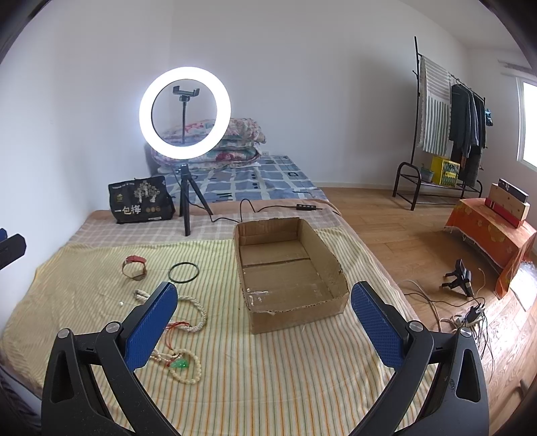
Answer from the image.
Input: Which lies at the greater depth: the yellow striped cloth at (x=308, y=379) or the black snack bag at (x=138, y=200)?
A: the yellow striped cloth
B: the black snack bag
Output: B
Input: Determine the physical width of the cardboard box at (x=293, y=280).
A: 19.1 centimeters
B: 8.8 centimeters
Output: A
Input: Say the depth of the cardboard box at (x=293, y=280).
A: 70.5 centimeters
B: 12.3 centimeters
C: 39.4 centimeters
D: 22.0 centimeters
Output: C
